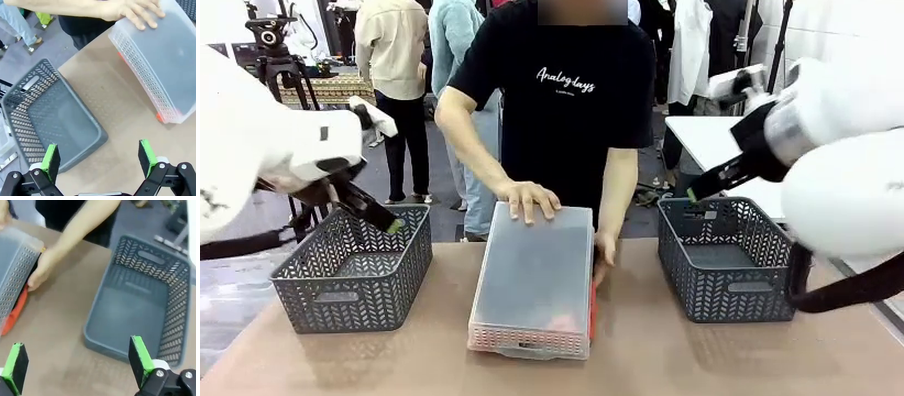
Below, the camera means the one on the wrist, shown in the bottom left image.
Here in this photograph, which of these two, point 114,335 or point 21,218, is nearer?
point 114,335

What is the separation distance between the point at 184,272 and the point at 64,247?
0.343 m

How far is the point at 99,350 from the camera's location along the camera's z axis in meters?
0.406

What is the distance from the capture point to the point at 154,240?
1.940 metres

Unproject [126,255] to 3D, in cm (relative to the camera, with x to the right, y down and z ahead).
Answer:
(8.6, -12.5, 53.0)

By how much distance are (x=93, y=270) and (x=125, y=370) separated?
0.304 meters

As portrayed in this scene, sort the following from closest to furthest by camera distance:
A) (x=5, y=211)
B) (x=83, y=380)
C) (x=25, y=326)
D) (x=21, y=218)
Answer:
(x=5, y=211) < (x=83, y=380) < (x=25, y=326) < (x=21, y=218)

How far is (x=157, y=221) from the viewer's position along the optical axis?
212.0 cm

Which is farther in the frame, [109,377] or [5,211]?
[109,377]

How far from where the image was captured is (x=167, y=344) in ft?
1.450

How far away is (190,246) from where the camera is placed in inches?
27.81

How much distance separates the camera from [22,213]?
70.31 inches

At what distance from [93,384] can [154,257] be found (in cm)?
39.2

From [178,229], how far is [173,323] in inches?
76.77

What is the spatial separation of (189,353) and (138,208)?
7.056 ft

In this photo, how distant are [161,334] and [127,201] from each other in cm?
218.5

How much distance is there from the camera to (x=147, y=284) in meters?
0.561

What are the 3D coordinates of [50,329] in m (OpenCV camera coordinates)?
(-0.123, 0.081, 0.459)

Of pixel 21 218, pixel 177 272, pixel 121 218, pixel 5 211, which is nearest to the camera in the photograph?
pixel 5 211

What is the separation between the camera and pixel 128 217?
6.698 feet

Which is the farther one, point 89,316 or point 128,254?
point 128,254

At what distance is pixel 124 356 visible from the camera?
1.274 ft

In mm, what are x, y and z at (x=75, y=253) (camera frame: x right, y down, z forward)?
(-70, -143, 572)
